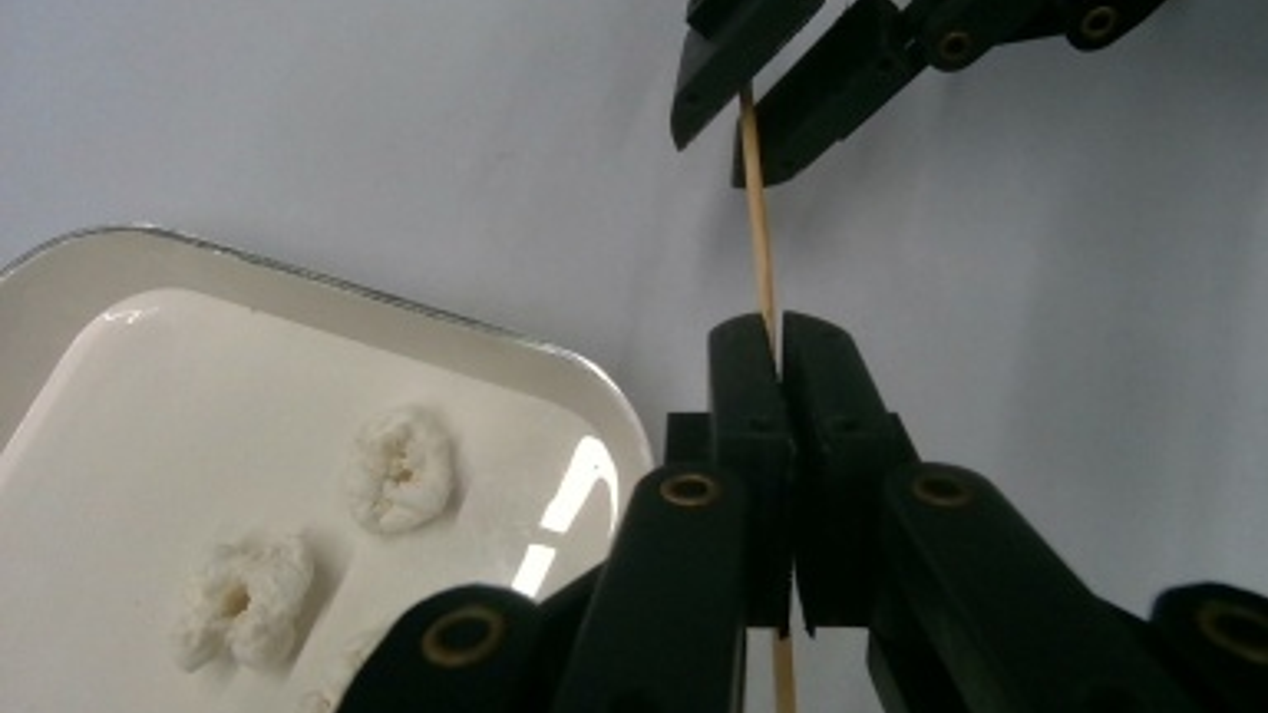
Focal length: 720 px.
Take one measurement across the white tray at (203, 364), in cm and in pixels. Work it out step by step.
Physical size ~ 8.0 cm
Edges: (325, 278), (325, 681)
Size in pixels = 681 - 278 = 403 px
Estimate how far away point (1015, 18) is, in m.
0.118
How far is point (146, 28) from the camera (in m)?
0.195
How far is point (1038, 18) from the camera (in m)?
0.121
